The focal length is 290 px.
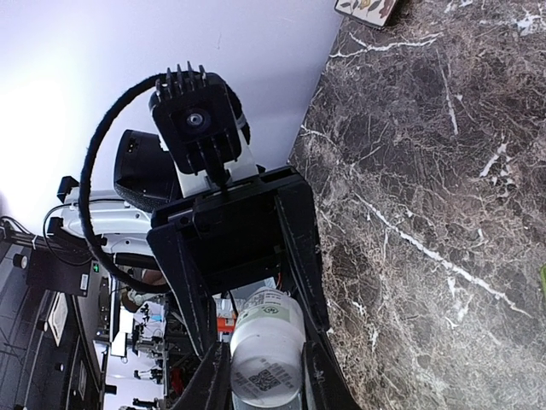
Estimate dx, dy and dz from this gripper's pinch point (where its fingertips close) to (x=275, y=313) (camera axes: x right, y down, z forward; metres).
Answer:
(0.003, -0.011, 0.012)

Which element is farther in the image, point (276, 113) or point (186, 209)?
point (276, 113)

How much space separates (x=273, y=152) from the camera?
661mm

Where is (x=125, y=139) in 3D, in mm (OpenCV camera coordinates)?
(-114, -54, 218)

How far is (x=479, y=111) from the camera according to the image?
220 mm

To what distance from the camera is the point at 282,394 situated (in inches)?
3.22

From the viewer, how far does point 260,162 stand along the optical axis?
2.210 feet

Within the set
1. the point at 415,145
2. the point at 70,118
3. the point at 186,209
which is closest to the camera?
the point at 186,209

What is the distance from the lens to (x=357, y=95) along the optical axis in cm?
42.5

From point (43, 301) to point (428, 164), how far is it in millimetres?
5013

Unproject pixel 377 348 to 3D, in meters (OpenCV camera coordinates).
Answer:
(0.133, 0.167, 0.300)

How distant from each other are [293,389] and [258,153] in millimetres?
604

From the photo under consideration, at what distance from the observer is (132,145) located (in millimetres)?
219

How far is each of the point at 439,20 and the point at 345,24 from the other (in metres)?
0.255

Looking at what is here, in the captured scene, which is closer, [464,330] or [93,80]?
[464,330]

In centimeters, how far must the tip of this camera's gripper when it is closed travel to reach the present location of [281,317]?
1.6

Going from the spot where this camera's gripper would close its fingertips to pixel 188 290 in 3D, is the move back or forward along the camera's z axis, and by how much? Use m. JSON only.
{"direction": "forward", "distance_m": 0.043}

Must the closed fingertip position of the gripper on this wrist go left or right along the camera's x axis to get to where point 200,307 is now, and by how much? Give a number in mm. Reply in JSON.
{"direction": "left", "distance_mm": 31}

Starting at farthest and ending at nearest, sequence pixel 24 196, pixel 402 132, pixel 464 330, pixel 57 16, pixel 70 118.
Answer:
pixel 24 196 → pixel 70 118 → pixel 57 16 → pixel 402 132 → pixel 464 330

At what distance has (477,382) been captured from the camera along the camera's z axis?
17.3 cm

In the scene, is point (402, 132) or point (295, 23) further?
point (295, 23)

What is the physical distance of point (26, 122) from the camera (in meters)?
0.496

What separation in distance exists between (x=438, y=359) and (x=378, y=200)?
0.670 ft

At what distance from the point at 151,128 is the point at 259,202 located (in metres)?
0.513

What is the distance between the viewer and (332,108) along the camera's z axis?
19.34 inches

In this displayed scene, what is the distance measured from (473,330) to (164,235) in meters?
0.258

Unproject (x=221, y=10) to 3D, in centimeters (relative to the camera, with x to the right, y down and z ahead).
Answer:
(-8.6, -38.4, 48.6)
